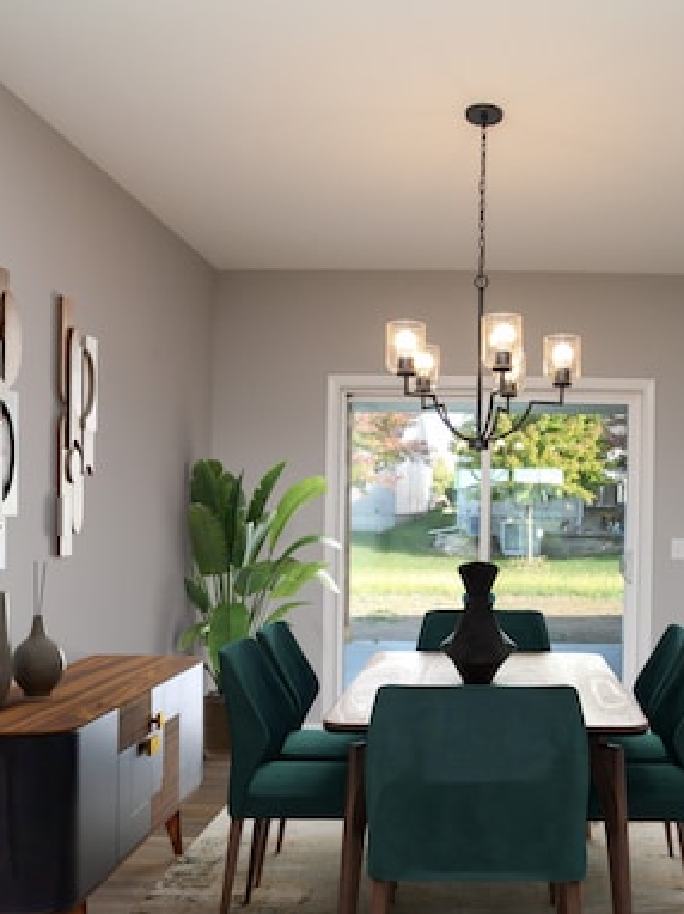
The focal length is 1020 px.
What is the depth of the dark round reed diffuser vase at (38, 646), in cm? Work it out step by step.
Edges: (39, 562), (39, 697)
Actual size ≈ 38.7 cm
Size in pixels = 697 - 562 = 135 px
Distance from the camera = focal length * actual size / size in pixels = 1020 * 38.7 / 135 = 292.4 cm
